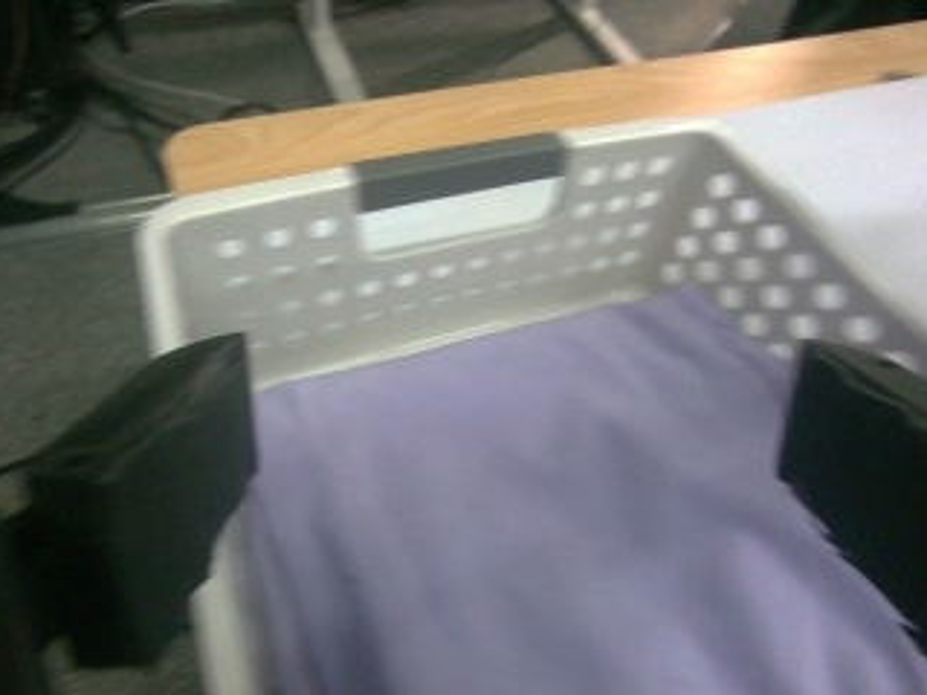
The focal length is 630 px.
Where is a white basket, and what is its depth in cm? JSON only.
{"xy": [372, 262], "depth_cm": 22.3}
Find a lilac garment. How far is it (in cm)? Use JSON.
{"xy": [534, 531], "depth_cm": 19.9}
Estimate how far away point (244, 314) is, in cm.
21.4
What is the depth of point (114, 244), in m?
1.117
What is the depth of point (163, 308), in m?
0.159
